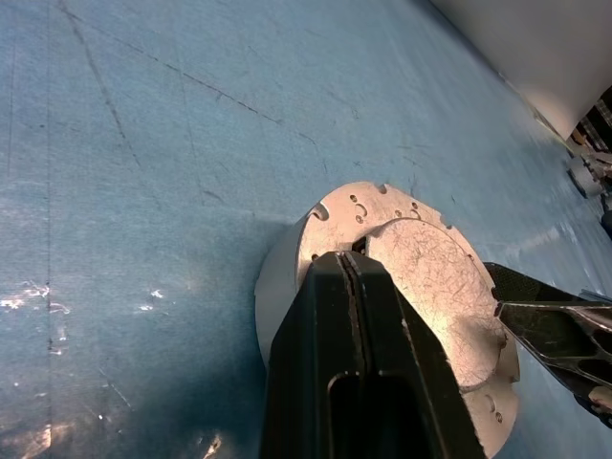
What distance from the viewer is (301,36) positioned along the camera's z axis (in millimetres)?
240

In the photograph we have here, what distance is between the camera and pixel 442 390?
58 mm

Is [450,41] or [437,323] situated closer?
[437,323]

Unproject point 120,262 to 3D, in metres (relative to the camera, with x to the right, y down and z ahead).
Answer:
(-0.052, 0.009, 0.105)

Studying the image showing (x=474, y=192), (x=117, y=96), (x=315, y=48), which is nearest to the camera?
(x=117, y=96)

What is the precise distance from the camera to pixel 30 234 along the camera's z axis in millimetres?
94

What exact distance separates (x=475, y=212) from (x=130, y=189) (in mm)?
270

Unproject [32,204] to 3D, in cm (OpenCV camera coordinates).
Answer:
(-7.1, -0.7, 9.7)

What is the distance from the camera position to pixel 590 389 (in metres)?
0.135

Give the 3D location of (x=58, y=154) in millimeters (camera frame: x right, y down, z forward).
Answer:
(-71, -22, 107)

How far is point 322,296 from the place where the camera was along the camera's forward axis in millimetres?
73

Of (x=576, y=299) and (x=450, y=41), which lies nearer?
(x=576, y=299)

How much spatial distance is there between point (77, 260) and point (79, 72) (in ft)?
0.222

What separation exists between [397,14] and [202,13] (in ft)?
1.024

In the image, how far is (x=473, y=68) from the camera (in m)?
0.573

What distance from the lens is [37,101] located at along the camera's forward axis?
0.110 metres

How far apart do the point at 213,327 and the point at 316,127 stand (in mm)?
128

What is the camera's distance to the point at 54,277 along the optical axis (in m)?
0.093

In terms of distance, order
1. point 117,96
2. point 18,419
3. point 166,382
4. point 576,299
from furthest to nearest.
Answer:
point 576,299
point 117,96
point 166,382
point 18,419

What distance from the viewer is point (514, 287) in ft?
0.520

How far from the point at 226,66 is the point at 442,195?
0.581ft

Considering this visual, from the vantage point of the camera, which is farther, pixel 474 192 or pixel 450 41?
pixel 450 41
